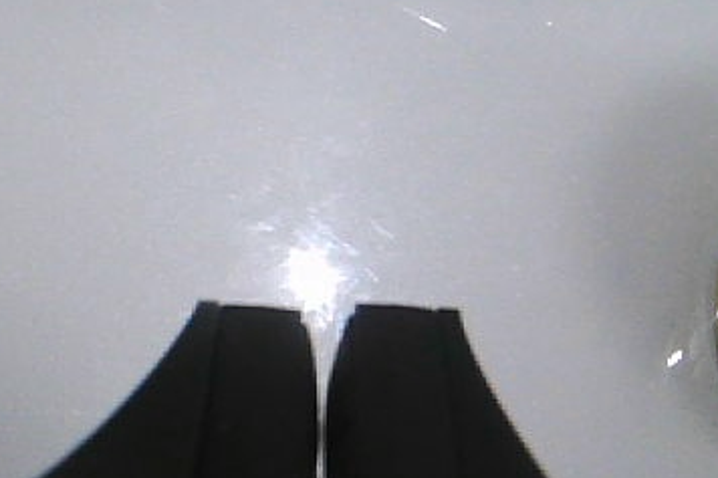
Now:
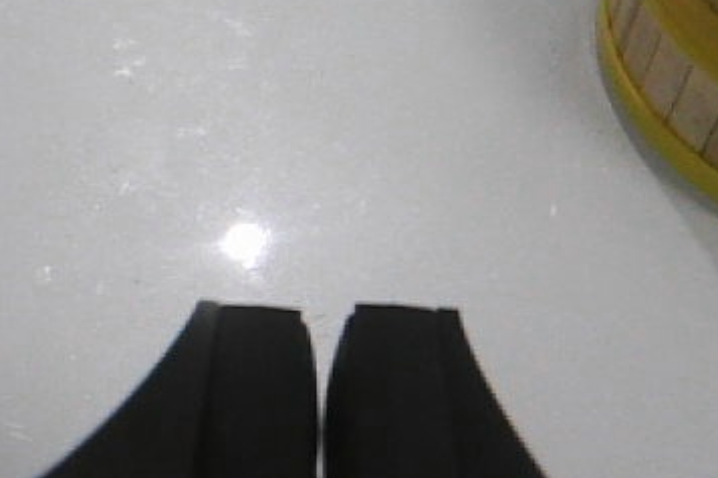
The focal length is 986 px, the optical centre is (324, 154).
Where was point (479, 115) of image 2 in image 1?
[593, 391]
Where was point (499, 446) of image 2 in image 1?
on the gripper
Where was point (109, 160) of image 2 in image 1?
hidden
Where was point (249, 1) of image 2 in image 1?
[374, 236]
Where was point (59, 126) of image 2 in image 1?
hidden
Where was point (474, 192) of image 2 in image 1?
out of view
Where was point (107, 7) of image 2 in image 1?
[240, 232]
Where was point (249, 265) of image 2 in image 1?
out of view
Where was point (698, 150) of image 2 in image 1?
out of view
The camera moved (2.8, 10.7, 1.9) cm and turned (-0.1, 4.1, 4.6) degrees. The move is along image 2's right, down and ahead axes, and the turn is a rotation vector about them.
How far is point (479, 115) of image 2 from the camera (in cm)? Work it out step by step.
In image 1: (593, 391)
Lens distortion: small
Without the rotation = (593, 391) rotated by (0.1, -4.1, -4.6) degrees = (536, 366)
Disparity in y = 366 - 115 = 251 px
Pixels from centre = 366 - 154 = 212 px
Depth = (focal length * move down - pixels from centre * move ahead) / disparity = (986 * 10.7 - 212 * 1.9) / 251 = (10550.2 - 402.8) / 251 = 10147.4 / 251 = 40.4 cm
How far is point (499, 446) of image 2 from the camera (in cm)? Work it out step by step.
In image 1: it moves with the camera, so can't triangulate
Estimated depth: about 9.0 cm
